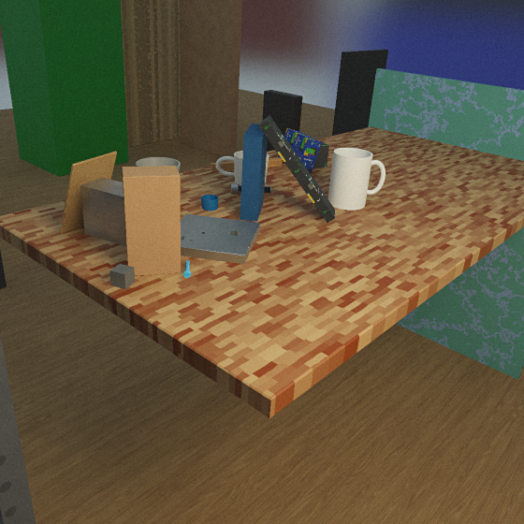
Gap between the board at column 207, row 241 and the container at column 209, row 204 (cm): 6.7 cm
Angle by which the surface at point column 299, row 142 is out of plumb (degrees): 16°
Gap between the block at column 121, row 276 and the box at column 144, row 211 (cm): 1.0 cm
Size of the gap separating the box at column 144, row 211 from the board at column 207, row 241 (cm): 1.4 cm
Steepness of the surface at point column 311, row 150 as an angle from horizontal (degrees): 89°
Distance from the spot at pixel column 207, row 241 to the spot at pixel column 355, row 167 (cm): 37.2 cm
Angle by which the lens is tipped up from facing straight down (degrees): 63°
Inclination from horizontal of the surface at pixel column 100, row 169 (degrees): 70°
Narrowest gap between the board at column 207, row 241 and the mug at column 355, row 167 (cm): 21.8 cm
